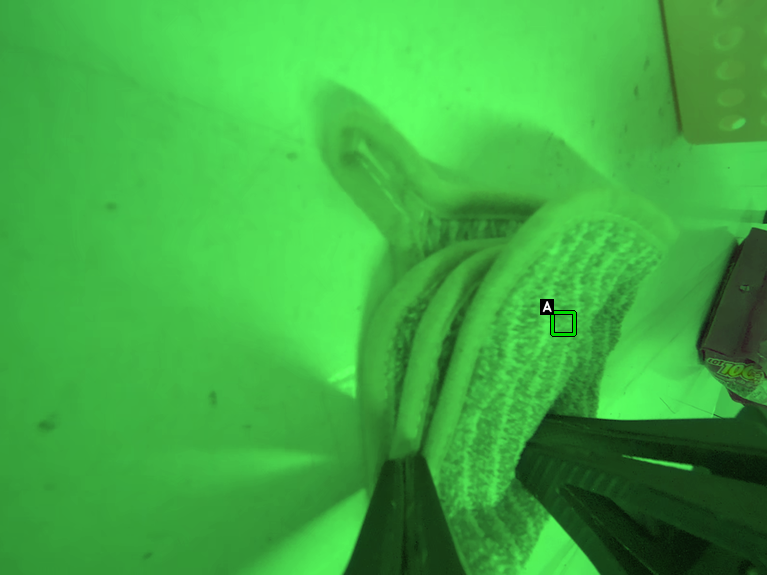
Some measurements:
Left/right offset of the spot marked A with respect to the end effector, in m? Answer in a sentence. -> The left/right gap between the gripper fingers and the spot marked A measures 0.057 m to the right.
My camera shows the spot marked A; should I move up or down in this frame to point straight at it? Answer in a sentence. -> To be aimed dead at the spot marked A, I should move in my camera view up.
